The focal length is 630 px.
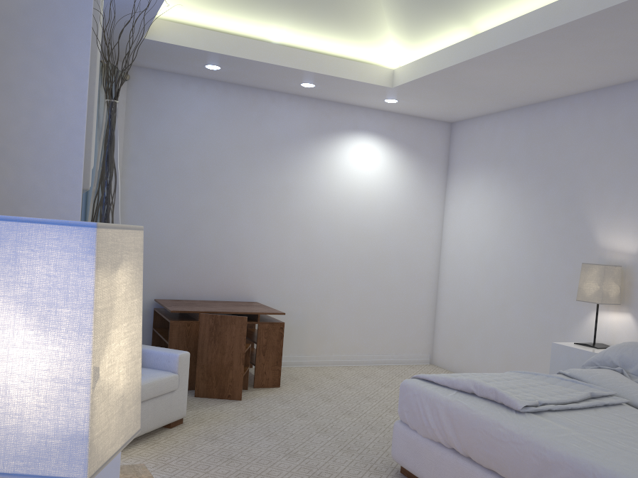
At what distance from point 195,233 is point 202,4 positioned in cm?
186

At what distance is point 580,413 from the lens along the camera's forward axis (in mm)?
2719

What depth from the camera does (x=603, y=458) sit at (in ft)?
7.09

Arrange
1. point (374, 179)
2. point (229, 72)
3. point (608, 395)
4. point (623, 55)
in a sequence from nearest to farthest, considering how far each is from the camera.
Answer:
point (608, 395) → point (623, 55) → point (229, 72) → point (374, 179)

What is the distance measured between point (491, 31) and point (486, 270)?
2387 mm

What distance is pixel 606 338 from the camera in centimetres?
449

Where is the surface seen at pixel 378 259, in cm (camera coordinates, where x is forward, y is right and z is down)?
(619, 59, 20)

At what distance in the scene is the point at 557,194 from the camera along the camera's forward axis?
5052 mm

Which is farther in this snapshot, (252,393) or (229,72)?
(229,72)

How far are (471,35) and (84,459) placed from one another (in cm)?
431

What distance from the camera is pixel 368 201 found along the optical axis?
6127 mm

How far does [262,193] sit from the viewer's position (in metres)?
5.70

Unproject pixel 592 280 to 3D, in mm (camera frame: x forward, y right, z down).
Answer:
(4320, 1904, 287)

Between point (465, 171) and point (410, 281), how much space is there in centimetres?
122

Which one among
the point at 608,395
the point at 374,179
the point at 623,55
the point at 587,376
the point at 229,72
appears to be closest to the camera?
the point at 608,395

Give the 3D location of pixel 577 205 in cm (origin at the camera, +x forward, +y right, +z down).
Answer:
(484, 201, -26)

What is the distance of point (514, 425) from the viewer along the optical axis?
2517 millimetres

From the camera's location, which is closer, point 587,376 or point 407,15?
point 587,376

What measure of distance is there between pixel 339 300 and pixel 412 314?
2.76ft

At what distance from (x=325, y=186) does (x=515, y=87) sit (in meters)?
1.92

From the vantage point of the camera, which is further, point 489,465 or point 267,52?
point 267,52

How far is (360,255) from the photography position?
241 inches

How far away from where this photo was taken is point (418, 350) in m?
6.41
